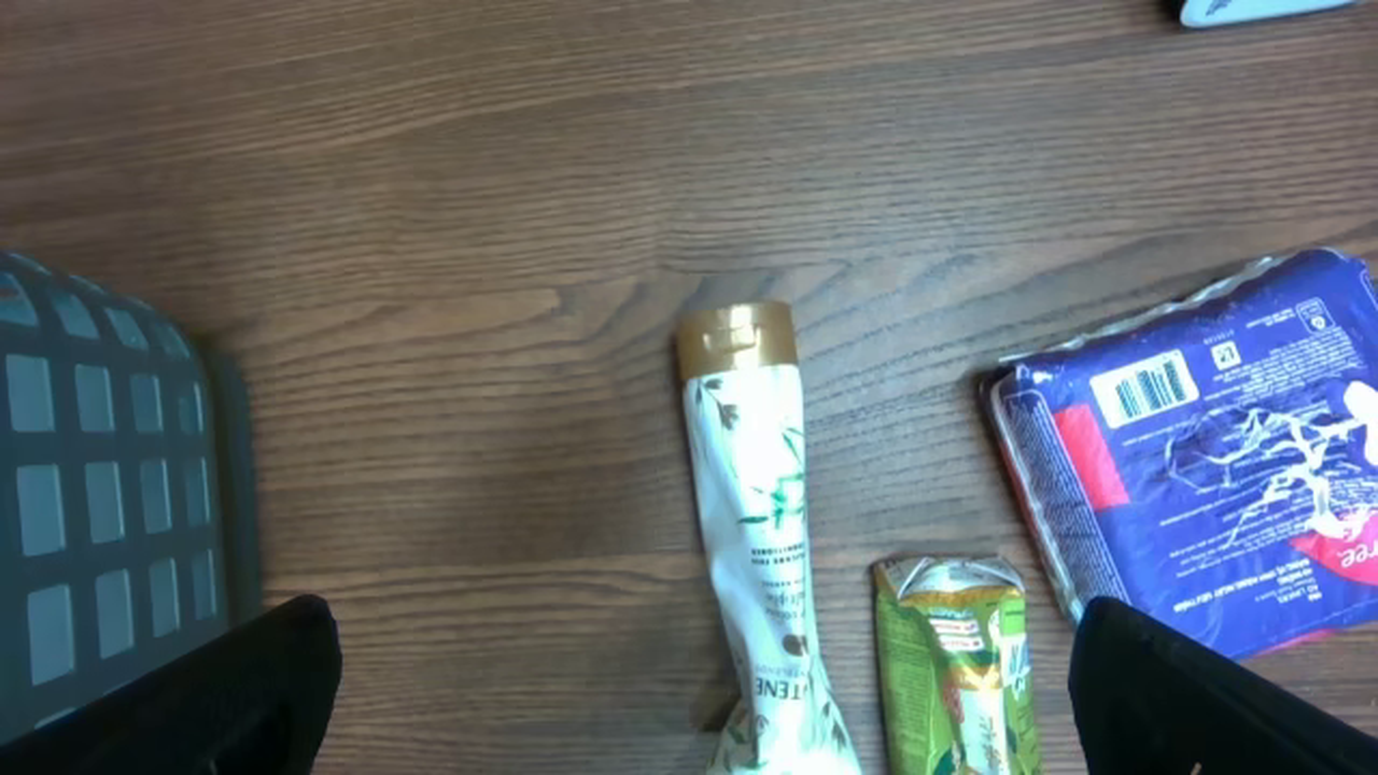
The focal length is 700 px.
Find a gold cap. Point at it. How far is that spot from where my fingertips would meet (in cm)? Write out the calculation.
Where the fingertips would meet: at (684, 637), depth ≈ 9.5 cm
Gold cap: at (735, 336), depth ≈ 26.6 cm
Forward = object depth − fingertip depth = 26.6 − 9.5 = 17.1 cm
Right of the fingertips ≈ 1.8 cm
Down from the fingertips ≈ -5.4 cm
Distance = √(forward² + right² + down²) = √(17.1² + 1.8² + (-5.4)²) = 18.0 cm
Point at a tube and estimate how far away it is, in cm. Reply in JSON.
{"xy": [786, 735], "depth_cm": 24.8}
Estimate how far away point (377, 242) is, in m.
0.33
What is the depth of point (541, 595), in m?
0.31
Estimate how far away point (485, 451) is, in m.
0.32
